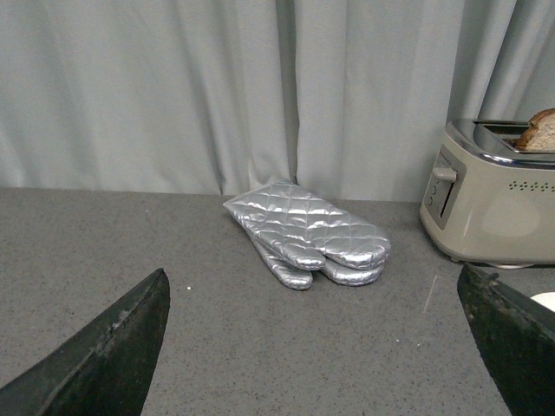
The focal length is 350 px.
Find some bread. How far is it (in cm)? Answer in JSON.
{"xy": [538, 139], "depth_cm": 46.3}
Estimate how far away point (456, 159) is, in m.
0.49
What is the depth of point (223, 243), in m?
0.57
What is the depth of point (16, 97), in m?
0.60
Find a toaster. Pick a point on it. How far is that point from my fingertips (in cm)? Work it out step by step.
Where the fingertips would meet: at (312, 275), depth: about 10.2 cm
Toaster: at (488, 205), depth: about 46.8 cm
Forward = object depth - fingertip depth = 46.8 - 10.2 = 36.6 cm
Right of the fingertips: about 27.8 cm
Down from the fingertips: about -2.8 cm
Distance = sqrt(forward^2 + right^2 + down^2) = sqrt(36.6^2 + 27.8^2 + (-2.8)^2) = 46.0 cm
